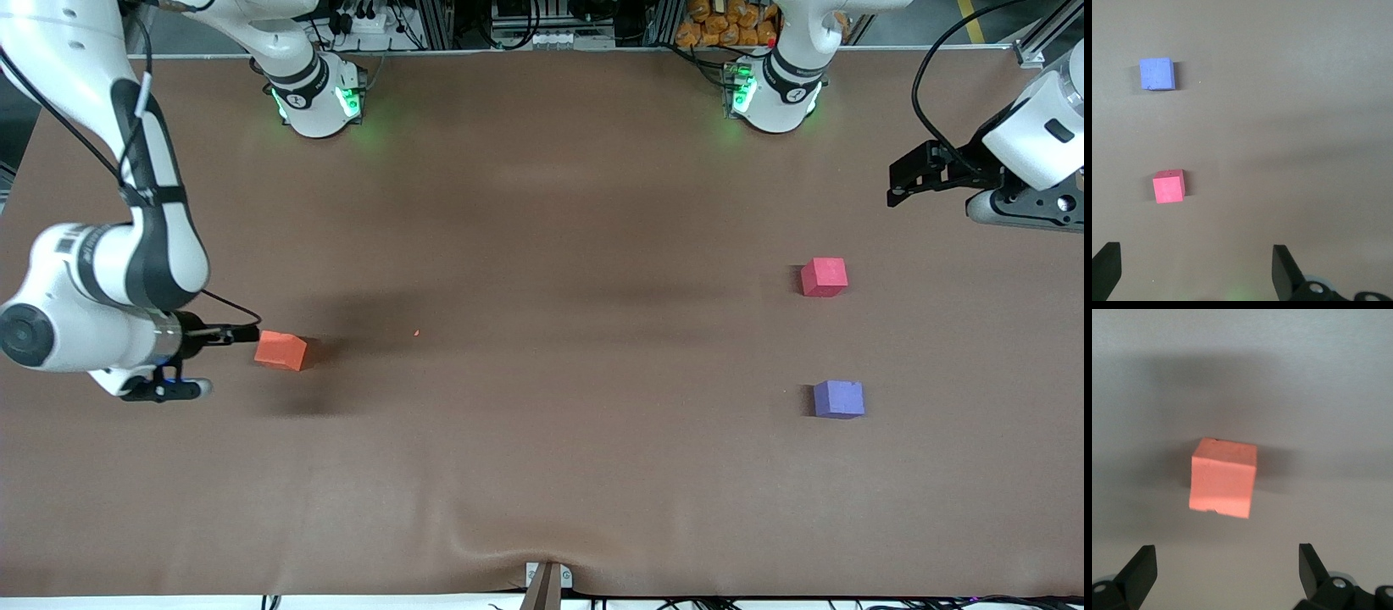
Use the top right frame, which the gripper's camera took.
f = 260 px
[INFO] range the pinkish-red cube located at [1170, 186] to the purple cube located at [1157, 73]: 9.4 in
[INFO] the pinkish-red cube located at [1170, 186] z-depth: 22.5 in
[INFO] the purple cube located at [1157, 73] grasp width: 2.7 in
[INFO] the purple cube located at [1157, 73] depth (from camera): 20.3 in
